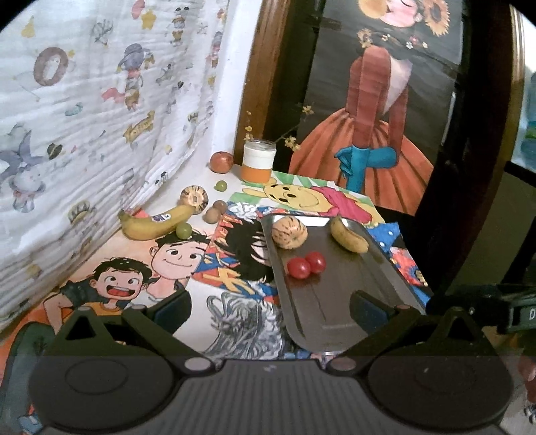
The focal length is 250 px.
> What's the minimum gripper opening that fits around the striped round fruit, in inches?
2.2
> Measure how far the printed cloth seen at (101, 117) and the framed painting seen at (385, 101) are from each other. Answer in inches.
36.3
> How far away from the viewer does the apple sit, in inches?
25.4
> What's the distance between the small banana seen at (348, 235) and the larger banana seen at (157, 222), in inches?
12.2
